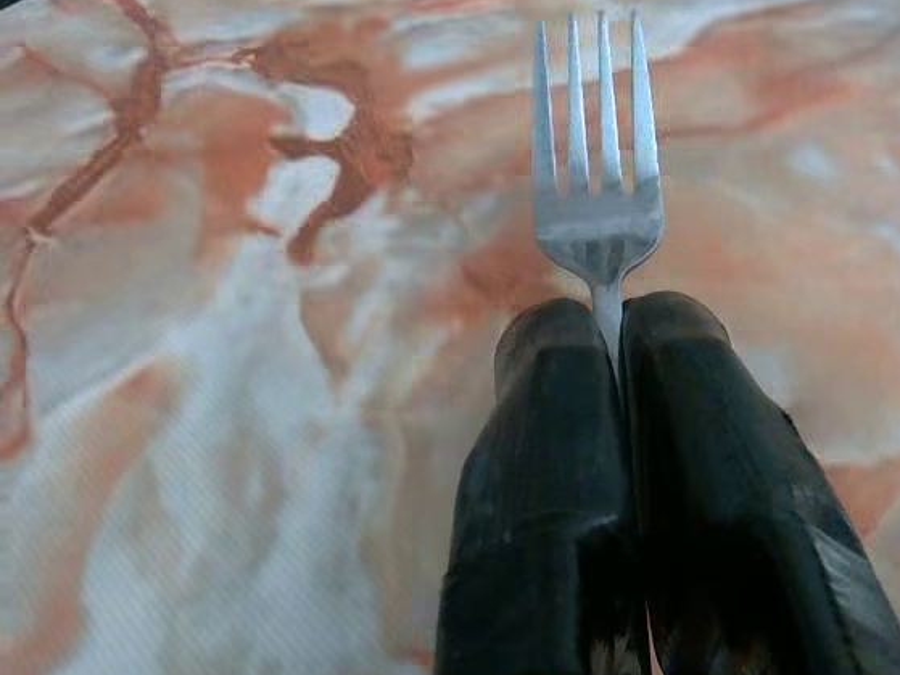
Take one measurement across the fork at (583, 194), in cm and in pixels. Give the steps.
Real size ≈ 2.5 cm
Edges: (533, 197), (660, 191)
Size in pixels = √((660 - 533)² + (197 - 191)²) = 127 px
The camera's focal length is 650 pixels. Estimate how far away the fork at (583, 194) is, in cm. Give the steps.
Distance = focal length · real size / size in pixels = 650 · 2.5 / 127 = 12.8 cm
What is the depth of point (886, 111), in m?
0.173
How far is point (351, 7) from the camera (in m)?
0.235
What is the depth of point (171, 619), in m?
0.110
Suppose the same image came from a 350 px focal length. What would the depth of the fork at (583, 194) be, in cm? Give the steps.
Distance = focal length · real size / size in pixels = 350 · 2.5 / 127 = 6.9 cm
